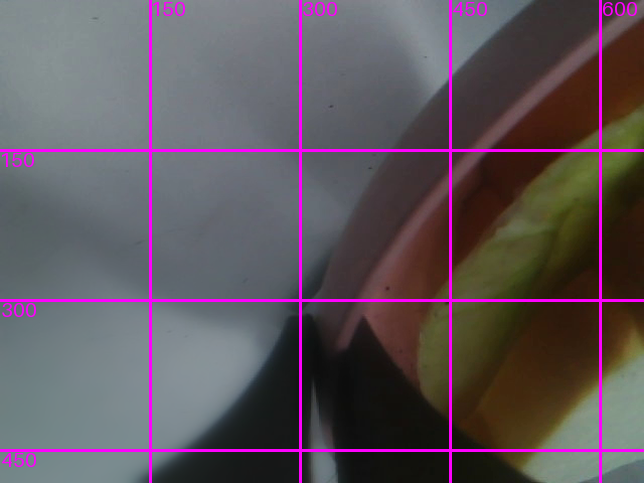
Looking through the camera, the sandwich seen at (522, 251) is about 0.113 m away.
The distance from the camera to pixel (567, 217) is 0.110 m.
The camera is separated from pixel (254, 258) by 0.301 m.
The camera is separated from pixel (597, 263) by 0.113 m.
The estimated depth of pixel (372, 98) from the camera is 0.292 m.
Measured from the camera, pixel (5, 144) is 0.195 m away.
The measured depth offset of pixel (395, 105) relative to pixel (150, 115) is 0.084 m.
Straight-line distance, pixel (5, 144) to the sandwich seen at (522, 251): 0.189 m.
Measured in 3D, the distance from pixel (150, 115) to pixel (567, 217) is 0.176 m.
